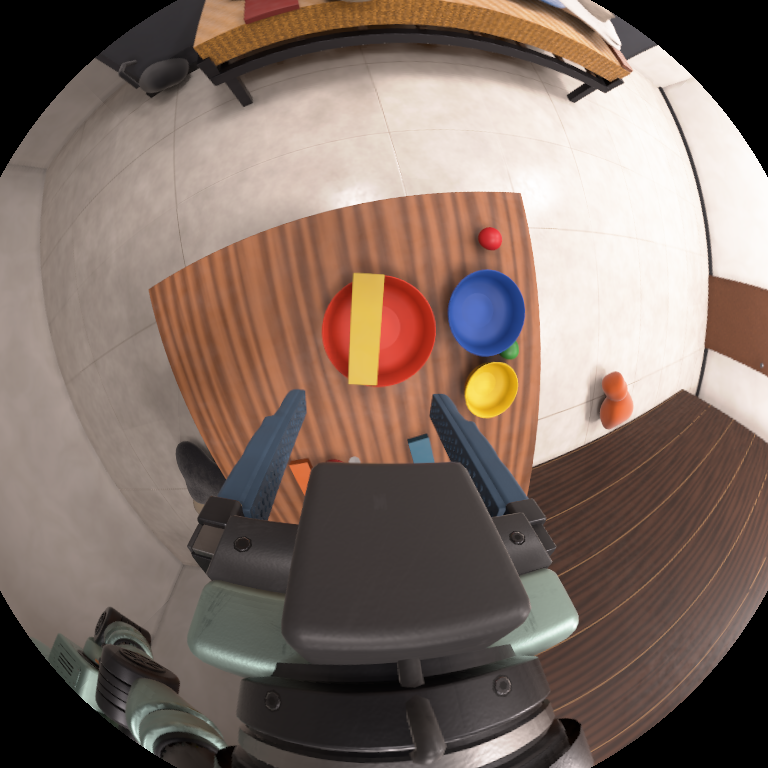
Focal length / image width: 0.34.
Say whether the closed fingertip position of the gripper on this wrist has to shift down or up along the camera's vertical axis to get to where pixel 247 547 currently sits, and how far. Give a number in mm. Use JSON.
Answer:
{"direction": "down", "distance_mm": 25}

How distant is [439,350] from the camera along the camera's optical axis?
1.585ft

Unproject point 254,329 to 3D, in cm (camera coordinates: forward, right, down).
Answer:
(43.9, -24.0, -10.1)

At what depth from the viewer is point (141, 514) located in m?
1.678

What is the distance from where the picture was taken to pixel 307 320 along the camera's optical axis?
444mm

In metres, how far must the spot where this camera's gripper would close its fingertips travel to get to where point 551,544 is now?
0.130

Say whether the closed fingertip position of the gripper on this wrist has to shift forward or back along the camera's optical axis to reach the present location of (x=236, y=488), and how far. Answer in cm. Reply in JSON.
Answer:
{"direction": "back", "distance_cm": 9.3}

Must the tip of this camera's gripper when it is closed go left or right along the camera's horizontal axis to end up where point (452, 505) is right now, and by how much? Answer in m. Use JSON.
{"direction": "right", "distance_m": 0.021}

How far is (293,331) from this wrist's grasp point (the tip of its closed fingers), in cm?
33.7

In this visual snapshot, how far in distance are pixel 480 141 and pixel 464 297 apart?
127.6cm

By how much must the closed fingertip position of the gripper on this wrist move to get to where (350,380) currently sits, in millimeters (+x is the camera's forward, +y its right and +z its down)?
(239, -43, -18)

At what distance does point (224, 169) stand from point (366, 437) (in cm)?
149.2

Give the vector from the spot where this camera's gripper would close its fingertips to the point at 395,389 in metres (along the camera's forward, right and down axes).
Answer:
(0.337, 0.032, -0.002)

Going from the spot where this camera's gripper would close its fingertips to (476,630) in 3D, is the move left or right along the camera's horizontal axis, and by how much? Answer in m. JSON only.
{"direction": "right", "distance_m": 0.020}

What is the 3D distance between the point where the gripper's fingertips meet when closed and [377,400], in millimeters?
343

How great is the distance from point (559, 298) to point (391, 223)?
4.438 ft

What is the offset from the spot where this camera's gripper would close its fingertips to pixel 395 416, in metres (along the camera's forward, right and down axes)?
(0.358, 0.033, 0.053)

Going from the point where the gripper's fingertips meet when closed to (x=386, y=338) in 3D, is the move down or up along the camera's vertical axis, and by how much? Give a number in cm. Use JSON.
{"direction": "up", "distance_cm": 9.3}

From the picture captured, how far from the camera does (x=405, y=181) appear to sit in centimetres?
99.3

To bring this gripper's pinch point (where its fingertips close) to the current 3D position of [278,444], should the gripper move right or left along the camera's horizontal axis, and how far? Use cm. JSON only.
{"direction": "left", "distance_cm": 3.5}
